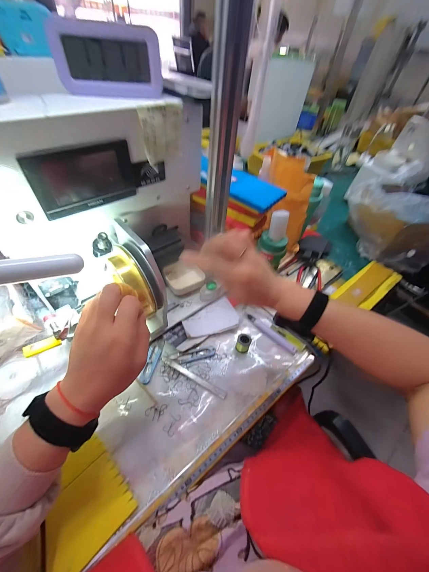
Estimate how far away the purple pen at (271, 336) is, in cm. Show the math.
Opposite edges: (246, 314), (296, 352)
Actual size parallel to the image plane ≈ 13.1 cm
Size in pixels = √((296 - 246)² + (352 - 314)²) = 63 px
Focal length ≈ 240 px
Depth = focal length × actual size / size in pixels = 240 × 13.1 / 63 = 49.9 cm
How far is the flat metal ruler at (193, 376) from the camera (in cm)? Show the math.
Opposite edges: (162, 358), (226, 397)
Actual size parallel to the image plane ≈ 13.3 cm
Size in pixels = √((226 - 162)² + (397 - 358)²) = 75 px
Depth = focal length × actual size / size in pixels = 240 × 13.3 / 75 = 42.6 cm
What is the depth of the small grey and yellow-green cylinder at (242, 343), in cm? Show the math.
Opposite edges: (246, 333), (240, 353)
Actual size parallel to the image plane ≈ 4.0 cm
Size in pixels = √((246 - 240)² + (353 - 333)²) = 21 px
Depth = focal length × actual size / size in pixels = 240 × 4.0 / 21 = 45.7 cm
